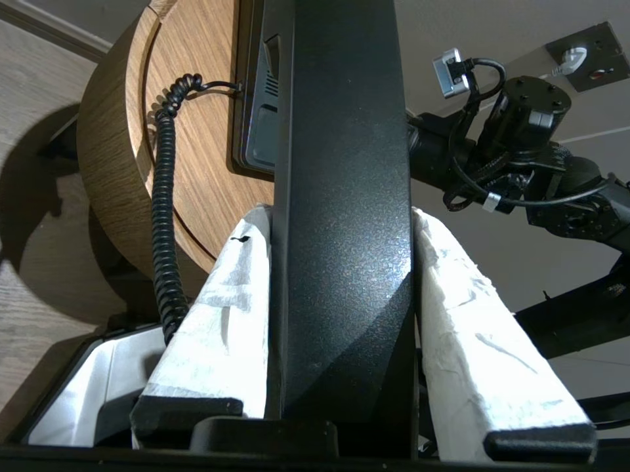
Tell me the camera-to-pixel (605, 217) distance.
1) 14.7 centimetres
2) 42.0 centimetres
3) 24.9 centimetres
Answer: 2)
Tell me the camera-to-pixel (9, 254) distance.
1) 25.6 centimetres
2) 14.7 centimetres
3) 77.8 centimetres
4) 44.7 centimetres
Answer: 3)
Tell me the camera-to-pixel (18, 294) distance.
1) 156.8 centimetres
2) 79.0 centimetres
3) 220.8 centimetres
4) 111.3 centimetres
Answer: 2)
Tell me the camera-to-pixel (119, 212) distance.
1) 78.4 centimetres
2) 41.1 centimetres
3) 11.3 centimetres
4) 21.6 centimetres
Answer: 2)
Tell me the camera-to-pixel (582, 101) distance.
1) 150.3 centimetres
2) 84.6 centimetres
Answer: 2)
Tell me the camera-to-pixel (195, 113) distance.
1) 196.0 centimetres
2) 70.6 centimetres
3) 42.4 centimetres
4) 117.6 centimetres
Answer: 3)
